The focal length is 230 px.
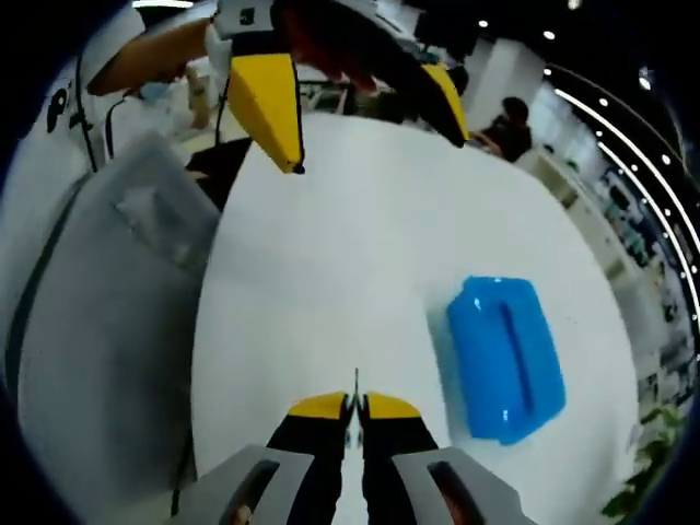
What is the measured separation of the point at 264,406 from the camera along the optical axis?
0.162 meters

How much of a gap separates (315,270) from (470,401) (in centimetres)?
21.2

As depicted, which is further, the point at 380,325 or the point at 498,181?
the point at 498,181

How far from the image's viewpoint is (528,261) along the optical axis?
1.144ft

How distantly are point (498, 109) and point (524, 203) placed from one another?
3.075 metres

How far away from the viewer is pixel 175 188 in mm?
189

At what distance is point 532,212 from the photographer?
48.4cm

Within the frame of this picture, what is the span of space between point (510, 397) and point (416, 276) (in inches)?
7.60

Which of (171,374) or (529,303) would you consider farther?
(529,303)

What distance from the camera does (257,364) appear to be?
180 mm

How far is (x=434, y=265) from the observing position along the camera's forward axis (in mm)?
285

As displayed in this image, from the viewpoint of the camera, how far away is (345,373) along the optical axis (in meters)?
0.193

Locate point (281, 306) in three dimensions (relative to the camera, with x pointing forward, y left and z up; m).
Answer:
(0.215, 0.069, -0.027)

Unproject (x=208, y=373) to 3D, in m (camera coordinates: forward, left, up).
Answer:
(0.163, 0.128, -0.084)

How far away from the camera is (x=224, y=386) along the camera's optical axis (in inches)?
6.38

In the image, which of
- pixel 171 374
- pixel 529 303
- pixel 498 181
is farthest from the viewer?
pixel 498 181

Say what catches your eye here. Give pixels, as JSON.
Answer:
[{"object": "tweezers", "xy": [356, 385]}]

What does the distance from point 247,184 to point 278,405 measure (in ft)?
0.991
